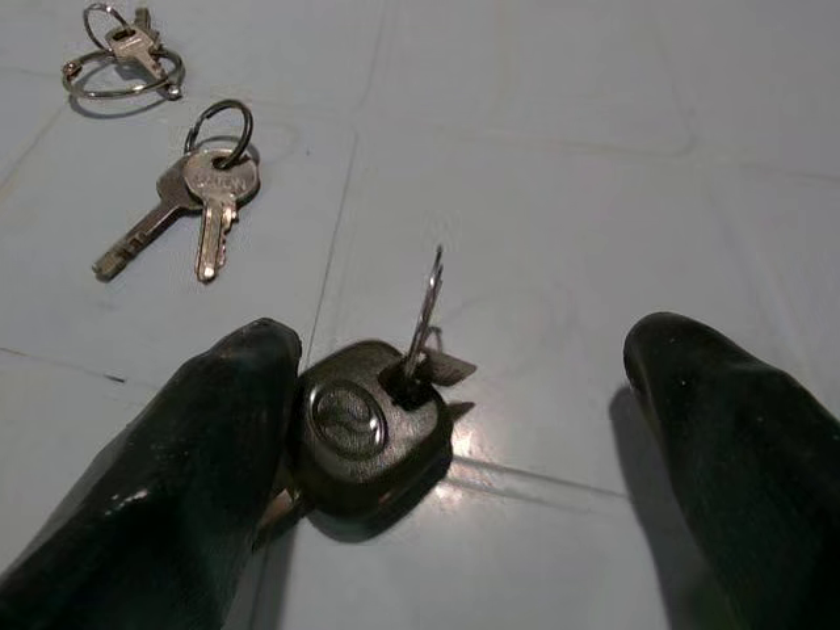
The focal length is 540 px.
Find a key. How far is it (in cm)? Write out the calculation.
Pixel: (176, 200)
Edges: (93, 270), (187, 187)
Apparent size = sqrt((187 - 93)**2 + (270 - 187)**2) = 125 px
True size ~ 3.5 cm
Distance = focal length * true size / apparent size = 540 * 3.5 / 125 = 15.1 cm
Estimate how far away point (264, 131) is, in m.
0.18
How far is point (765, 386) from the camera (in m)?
0.07
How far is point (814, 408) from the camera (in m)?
0.07
